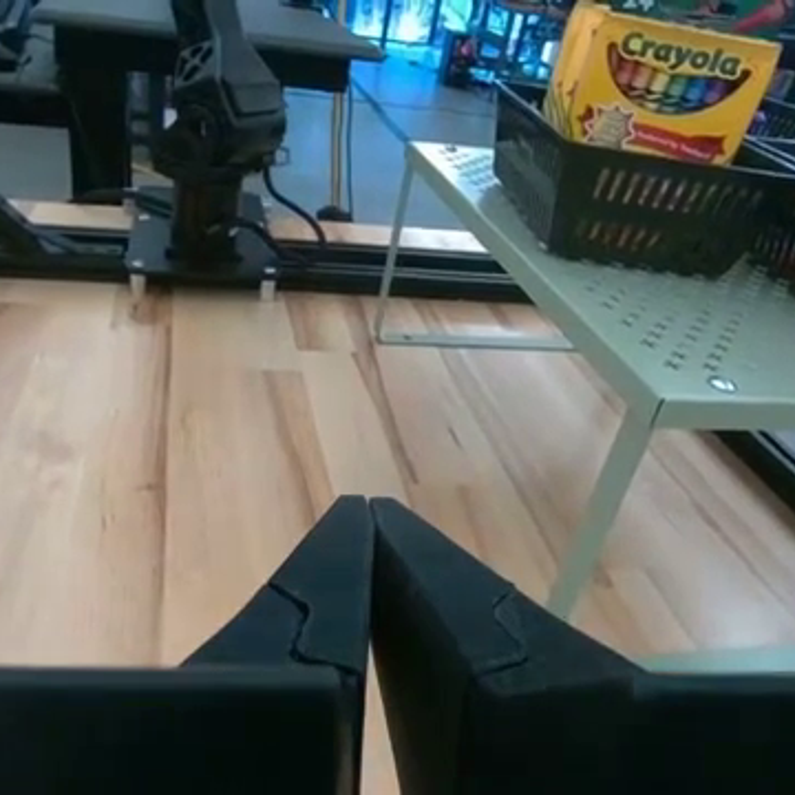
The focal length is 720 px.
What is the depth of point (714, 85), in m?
0.305
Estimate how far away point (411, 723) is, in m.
0.077
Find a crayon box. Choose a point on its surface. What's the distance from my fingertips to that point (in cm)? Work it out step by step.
Where the fingertips would meet: pixel (378, 524), depth: about 10.9 cm
Crayon box: pixel (656, 91), depth: about 31.3 cm
Forward = object depth - fingertip depth = 31.3 - 10.9 = 20.4 cm
Right of the fingertips: about 14.3 cm
Down from the fingertips: about -15.6 cm
Total distance = sqrt(forward^2 + right^2 + down^2) = sqrt(20.4^2 + 14.3^2 + (-15.6)^2) = 29.4 cm
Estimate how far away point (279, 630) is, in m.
0.065
